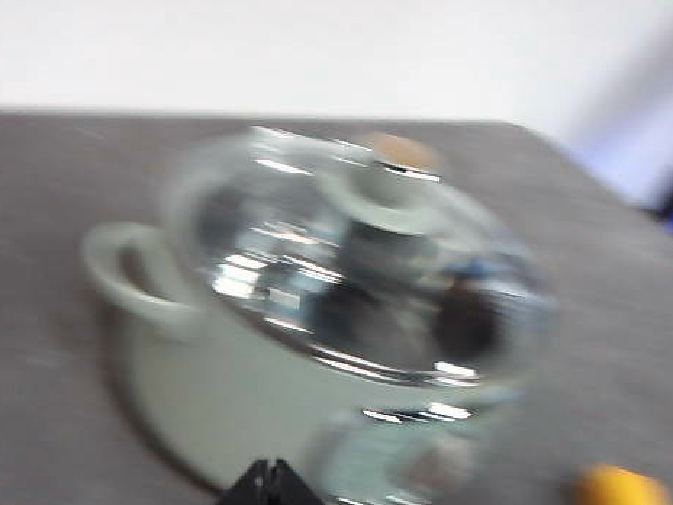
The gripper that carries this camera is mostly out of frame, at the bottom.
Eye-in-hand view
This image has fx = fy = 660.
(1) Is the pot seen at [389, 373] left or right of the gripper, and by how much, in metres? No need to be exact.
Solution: right by 0.06 m
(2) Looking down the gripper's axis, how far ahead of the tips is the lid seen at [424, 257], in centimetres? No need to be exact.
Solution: 30 cm
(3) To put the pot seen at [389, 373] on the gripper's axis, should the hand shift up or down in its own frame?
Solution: down
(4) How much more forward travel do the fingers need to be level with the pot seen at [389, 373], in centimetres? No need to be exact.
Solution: 17 cm
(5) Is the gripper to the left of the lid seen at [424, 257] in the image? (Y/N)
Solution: Y
